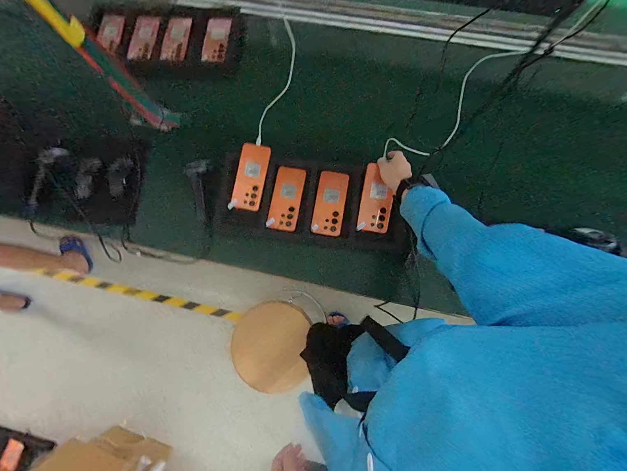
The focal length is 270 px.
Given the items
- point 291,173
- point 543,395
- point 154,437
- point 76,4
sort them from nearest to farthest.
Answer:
point 543,395, point 291,173, point 76,4, point 154,437

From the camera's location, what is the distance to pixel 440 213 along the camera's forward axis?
1.548 ft

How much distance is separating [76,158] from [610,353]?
3.505ft

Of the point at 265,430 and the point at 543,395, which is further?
the point at 265,430

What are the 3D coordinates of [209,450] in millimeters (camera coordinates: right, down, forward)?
(-479, 987, 1247)

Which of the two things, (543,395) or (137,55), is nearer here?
(543,395)

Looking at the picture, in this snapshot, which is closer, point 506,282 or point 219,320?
point 506,282

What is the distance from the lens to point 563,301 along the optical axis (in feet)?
0.867

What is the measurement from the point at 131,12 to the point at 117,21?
56mm

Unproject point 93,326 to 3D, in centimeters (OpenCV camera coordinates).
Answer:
(-111.5, 46.1, 137.5)

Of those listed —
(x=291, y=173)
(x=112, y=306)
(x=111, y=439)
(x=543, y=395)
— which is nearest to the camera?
(x=543, y=395)

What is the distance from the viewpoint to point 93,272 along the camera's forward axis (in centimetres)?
140.4

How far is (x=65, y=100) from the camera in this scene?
68.4cm

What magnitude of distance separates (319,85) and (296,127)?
115mm

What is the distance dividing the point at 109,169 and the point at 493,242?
34.96 inches

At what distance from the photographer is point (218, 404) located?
1.282 meters

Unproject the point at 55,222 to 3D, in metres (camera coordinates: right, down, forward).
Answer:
(-0.698, -0.034, 0.735)

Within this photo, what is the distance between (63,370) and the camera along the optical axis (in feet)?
4.395

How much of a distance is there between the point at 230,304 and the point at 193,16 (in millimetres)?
1143

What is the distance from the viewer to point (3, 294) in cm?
132.5

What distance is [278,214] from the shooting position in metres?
0.704

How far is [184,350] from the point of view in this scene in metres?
1.351

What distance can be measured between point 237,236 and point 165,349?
3.327 ft
